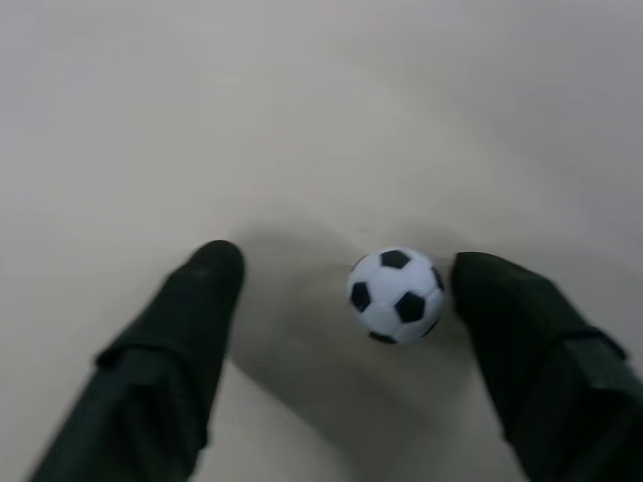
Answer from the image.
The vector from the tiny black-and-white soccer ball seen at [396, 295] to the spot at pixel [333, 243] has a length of 26 mm.
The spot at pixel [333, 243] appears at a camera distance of 102 mm.
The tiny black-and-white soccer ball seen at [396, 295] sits 82 mm from the camera.
